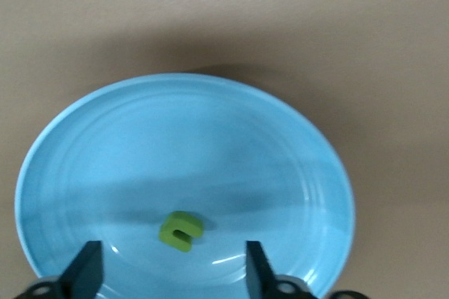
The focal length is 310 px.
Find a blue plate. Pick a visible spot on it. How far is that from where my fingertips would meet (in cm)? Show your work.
Where the fingertips would meet: pixel (173, 252), depth: about 16.4 cm
Blue plate: pixel (151, 147), depth: about 18.4 cm
Forward = object depth - fingertip depth = 18.4 - 16.4 = 2.0 cm
Right of the fingertips: about -1.5 cm
Down from the fingertips: about -5.5 cm
Total distance = sqrt(forward^2 + right^2 + down^2) = sqrt(2.0^2 + (-1.5)^2 + (-5.5)^2) = 6.0 cm
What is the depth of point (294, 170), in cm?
18.3
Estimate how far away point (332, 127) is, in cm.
18.2
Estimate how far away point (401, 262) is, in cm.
21.7
